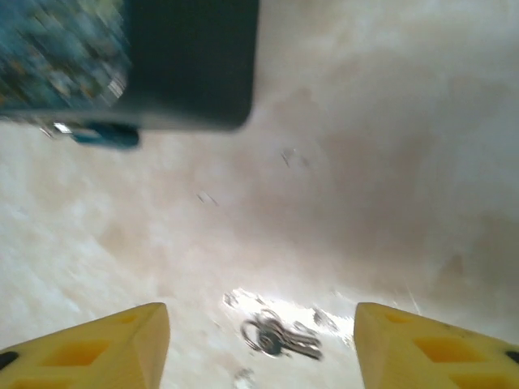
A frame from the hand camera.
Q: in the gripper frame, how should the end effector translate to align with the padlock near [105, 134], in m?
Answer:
The offset is 0.081 meters left and 0.030 meters up.
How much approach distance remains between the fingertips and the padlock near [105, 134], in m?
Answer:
That'd be 0.096 meters.
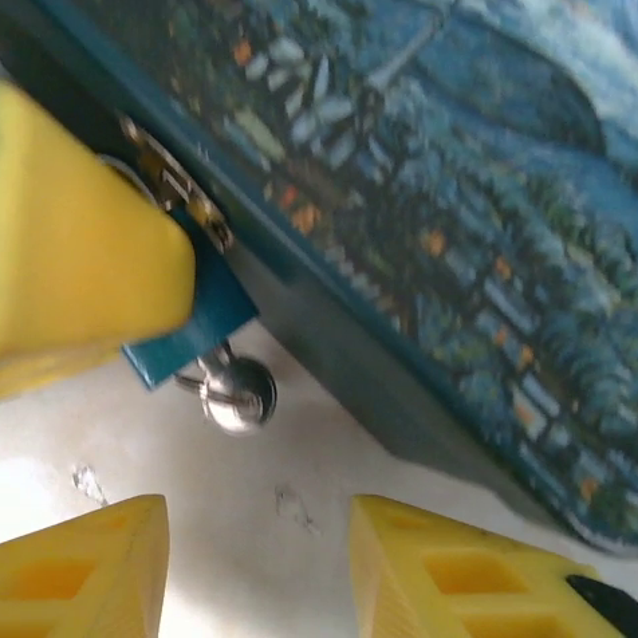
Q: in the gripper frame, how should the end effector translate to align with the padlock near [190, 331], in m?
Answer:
The offset is 0.012 meters left and 0.032 meters up.
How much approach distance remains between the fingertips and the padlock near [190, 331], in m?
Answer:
That'd be 0.011 meters.
